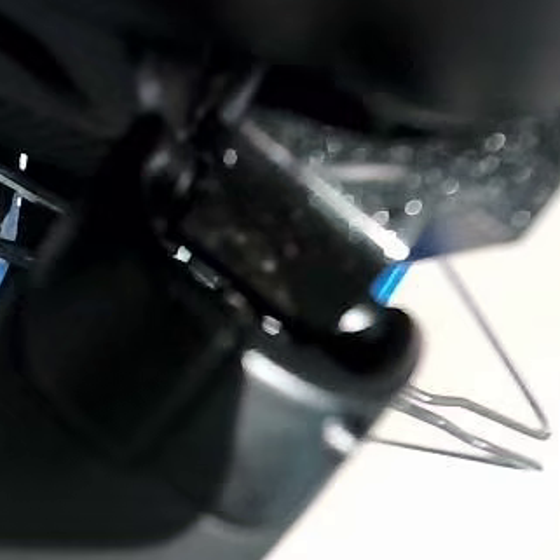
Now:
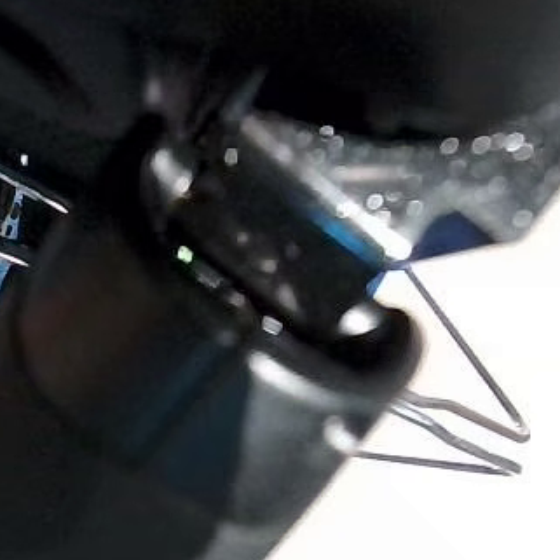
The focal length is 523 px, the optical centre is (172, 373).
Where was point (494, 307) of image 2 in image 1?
[433, 464]
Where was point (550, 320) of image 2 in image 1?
[479, 493]
